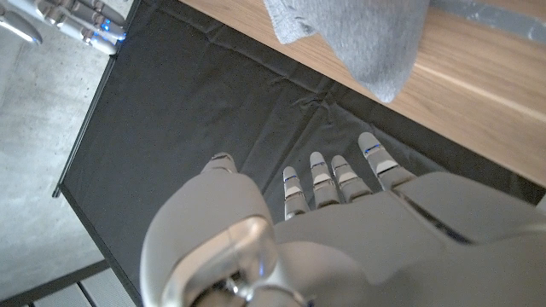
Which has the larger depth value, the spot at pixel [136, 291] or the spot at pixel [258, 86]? spot at pixel [136, 291]
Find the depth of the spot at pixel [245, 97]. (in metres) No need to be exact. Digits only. 0.52
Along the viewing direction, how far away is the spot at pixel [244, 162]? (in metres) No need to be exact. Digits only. 0.50
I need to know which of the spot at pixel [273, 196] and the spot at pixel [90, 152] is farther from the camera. spot at pixel [90, 152]
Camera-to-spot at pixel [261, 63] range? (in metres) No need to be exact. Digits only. 0.51
